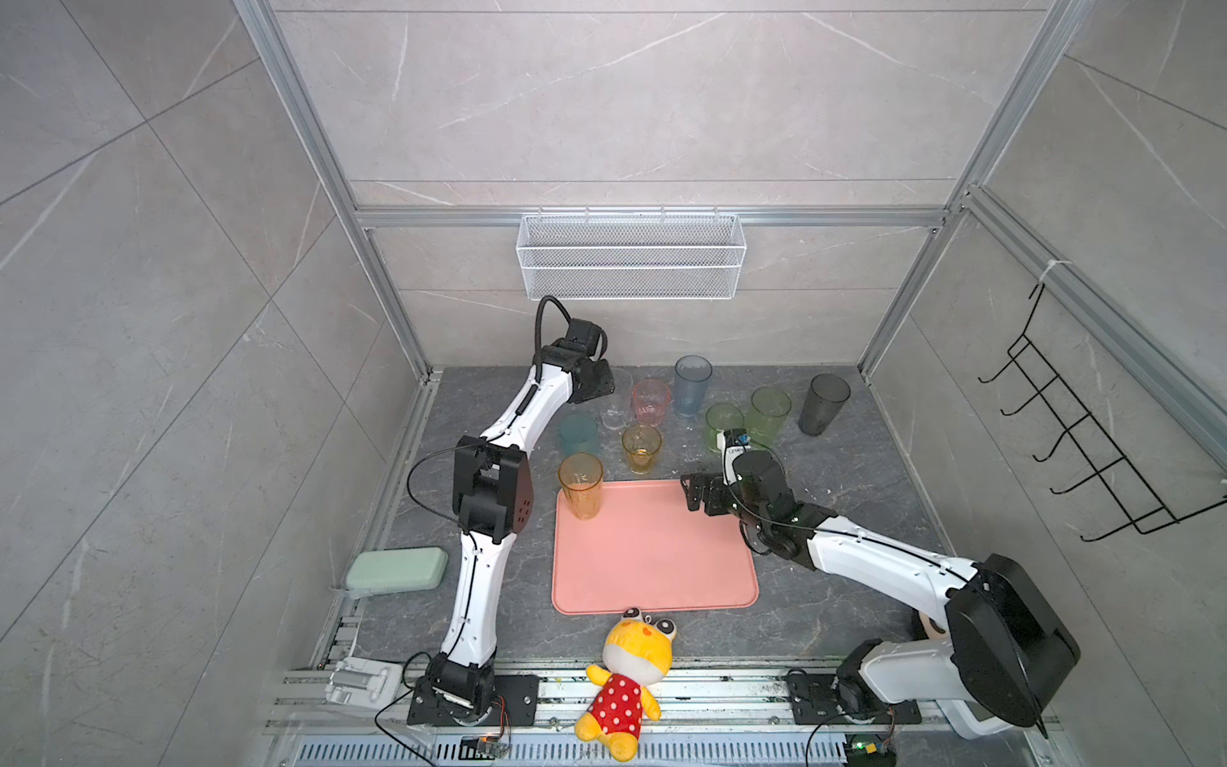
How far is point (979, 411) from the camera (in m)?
0.920
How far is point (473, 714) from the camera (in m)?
0.671
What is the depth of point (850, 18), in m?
0.715
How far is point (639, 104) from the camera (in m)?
0.798
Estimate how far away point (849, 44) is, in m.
0.735
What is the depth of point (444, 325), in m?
1.169
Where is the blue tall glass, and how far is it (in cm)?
(692, 376), 103.4 cm
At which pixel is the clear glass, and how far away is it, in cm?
(613, 420), 109.4 cm
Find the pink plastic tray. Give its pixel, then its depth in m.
(643, 541), 0.927 m
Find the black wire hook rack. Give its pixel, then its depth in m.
(1146, 512), 0.595 m
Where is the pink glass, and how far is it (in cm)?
(651, 398), 110.9 cm
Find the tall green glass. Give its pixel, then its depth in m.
(769, 409), 0.998 m
